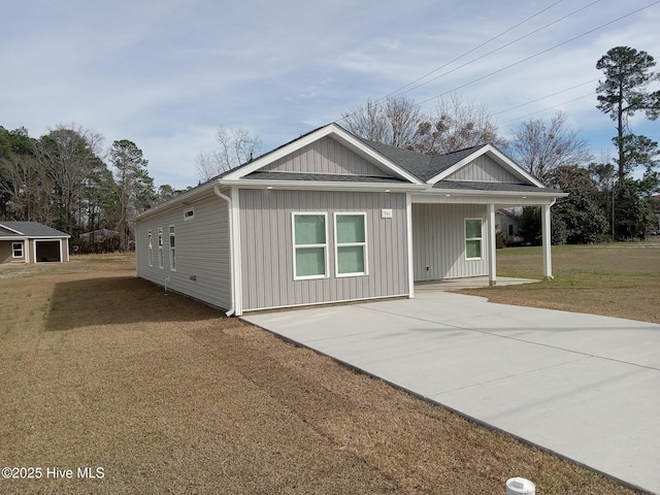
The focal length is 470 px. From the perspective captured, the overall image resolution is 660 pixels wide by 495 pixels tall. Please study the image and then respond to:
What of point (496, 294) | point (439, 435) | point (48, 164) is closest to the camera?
point (439, 435)

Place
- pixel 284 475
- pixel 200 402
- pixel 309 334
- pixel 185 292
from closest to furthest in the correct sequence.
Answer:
pixel 284 475 → pixel 200 402 → pixel 309 334 → pixel 185 292

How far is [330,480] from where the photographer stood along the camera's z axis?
2.93m

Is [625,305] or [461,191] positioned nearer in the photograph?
[625,305]

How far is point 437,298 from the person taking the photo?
1078 centimetres

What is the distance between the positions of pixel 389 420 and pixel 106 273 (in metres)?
25.1

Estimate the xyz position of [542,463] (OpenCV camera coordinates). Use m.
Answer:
(1.36, 1.38, 3.00)

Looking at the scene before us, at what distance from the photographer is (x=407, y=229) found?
10898 mm

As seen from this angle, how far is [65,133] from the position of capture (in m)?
47.6

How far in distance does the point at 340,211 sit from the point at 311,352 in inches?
174

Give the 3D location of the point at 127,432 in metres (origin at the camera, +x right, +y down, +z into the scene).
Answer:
(-1.63, 1.48, 3.76)

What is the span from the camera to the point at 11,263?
3641cm

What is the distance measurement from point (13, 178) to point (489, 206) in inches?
1920

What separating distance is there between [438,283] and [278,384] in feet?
33.6

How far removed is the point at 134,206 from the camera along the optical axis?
168 ft

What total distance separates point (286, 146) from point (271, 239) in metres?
1.99

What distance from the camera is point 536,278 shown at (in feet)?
48.5

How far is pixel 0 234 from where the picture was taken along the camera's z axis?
1385 inches

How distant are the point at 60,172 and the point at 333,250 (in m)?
47.3

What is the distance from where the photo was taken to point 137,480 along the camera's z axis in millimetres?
2996

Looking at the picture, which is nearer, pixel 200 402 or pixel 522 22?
pixel 200 402

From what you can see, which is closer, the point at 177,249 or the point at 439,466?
the point at 439,466

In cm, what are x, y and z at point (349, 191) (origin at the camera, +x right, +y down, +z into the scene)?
(41, -121, 1009)
